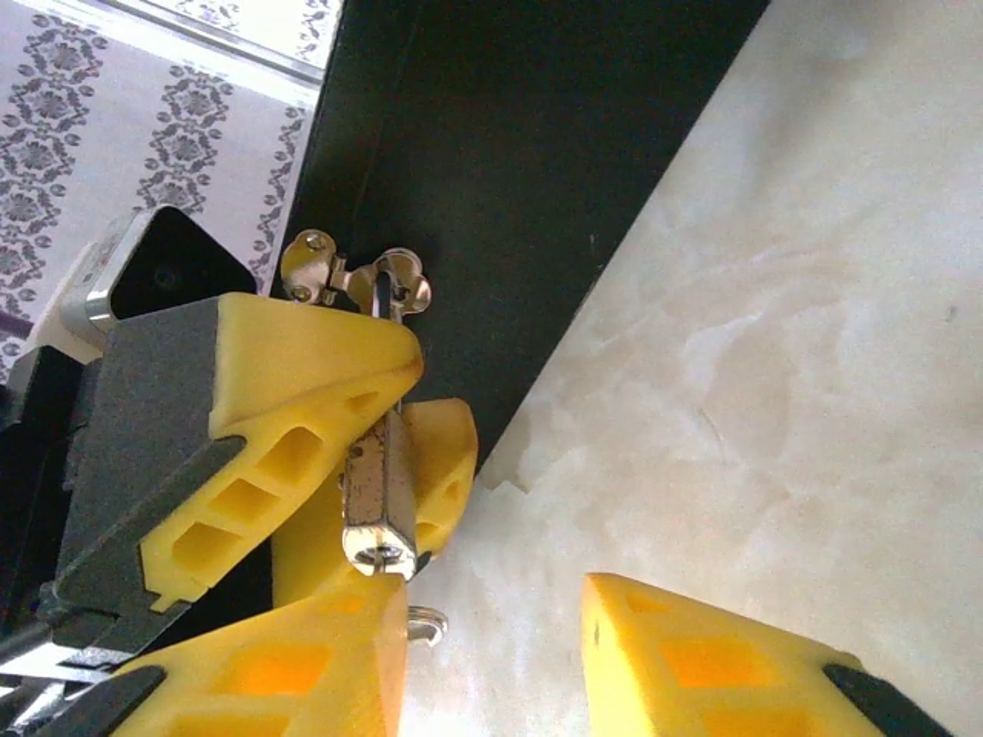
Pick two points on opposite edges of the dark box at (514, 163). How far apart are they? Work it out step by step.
True size ≈ 8.5 cm
Endpoints: (335, 52), (626, 232)
Size in pixels = √((626 − 335)² + (232 − 52)²) = 342 px
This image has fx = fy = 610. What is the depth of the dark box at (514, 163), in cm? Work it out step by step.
Distance = focal length × true size / size in pixels = 610 × 8.5 / 342 = 15.2 cm
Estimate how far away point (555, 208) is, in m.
0.16
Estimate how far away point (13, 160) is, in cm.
63.9
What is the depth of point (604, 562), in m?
0.14
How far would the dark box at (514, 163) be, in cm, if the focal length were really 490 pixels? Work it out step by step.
Distance = focal length × true size / size in pixels = 490 × 8.5 / 342 = 12.2 cm
